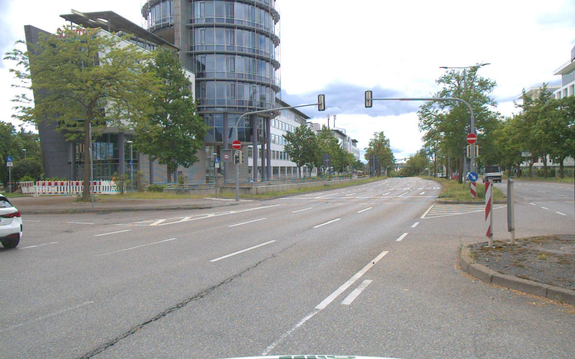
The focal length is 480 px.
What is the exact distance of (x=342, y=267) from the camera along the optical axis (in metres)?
8.50

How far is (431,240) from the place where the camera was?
37.6 feet

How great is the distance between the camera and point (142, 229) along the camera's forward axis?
16322 millimetres

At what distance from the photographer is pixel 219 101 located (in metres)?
66.1

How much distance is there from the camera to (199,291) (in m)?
6.98

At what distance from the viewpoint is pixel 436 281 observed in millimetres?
7130

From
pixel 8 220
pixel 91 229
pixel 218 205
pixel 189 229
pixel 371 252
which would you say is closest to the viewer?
pixel 371 252

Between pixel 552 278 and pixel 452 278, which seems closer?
pixel 552 278

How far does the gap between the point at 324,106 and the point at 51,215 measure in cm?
1650

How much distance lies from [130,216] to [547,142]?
192ft

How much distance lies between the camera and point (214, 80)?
65.2 m

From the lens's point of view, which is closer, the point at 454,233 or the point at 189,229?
the point at 454,233

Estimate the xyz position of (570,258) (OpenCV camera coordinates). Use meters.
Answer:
(4.48, 1.25, 7.78)

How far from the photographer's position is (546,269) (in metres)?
7.01

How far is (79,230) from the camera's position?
16.7 metres

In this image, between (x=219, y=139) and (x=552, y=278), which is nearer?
(x=552, y=278)

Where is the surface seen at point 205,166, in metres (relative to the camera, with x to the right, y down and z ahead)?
(-12.54, -1.41, 69.92)

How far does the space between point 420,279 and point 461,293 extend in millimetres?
925

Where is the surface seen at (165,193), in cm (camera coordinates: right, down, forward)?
(-906, 116, 3444)

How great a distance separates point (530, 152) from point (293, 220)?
235ft

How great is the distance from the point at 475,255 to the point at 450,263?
0.51 m

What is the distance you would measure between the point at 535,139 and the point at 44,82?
6252 centimetres

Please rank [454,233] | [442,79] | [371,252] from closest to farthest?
[371,252], [454,233], [442,79]
